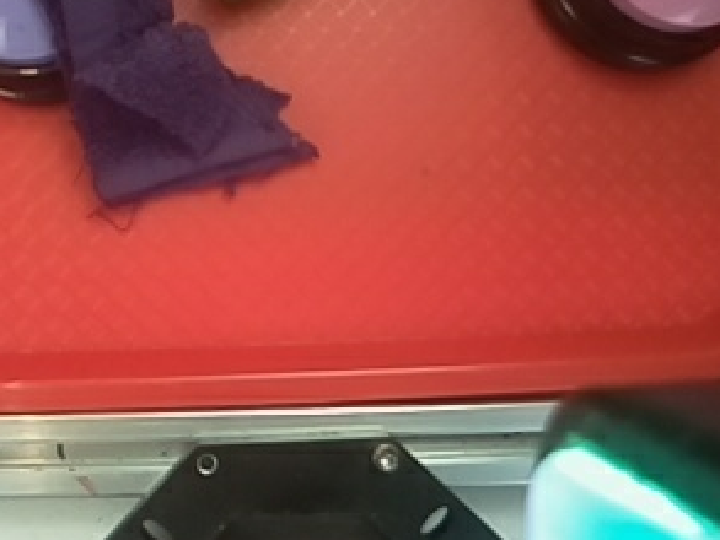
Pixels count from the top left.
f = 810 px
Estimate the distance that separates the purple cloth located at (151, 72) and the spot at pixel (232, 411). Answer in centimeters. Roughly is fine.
As the crow flies, the purple cloth located at (151, 72) to the spot at pixel (232, 411) is 12 cm.
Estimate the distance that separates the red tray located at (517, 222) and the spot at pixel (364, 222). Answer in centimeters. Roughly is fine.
As the crow flies, the red tray located at (517, 222) to the spot at pixel (364, 222) is 5 cm.
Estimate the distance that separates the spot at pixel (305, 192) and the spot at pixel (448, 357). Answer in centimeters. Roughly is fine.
As the crow flies, the spot at pixel (305, 192) to the spot at pixel (448, 357) is 8 cm.
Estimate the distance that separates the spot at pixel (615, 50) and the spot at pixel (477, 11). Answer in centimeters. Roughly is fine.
As the crow flies, the spot at pixel (615, 50) to the spot at pixel (477, 11) is 5 cm.
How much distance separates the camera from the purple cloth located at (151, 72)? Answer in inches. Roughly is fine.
Seen from the camera, the purple cloth located at (151, 72) lies at a depth of 10 in.
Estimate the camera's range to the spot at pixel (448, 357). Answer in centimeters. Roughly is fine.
Looking through the camera, the spot at pixel (448, 357) is about 29 cm away.
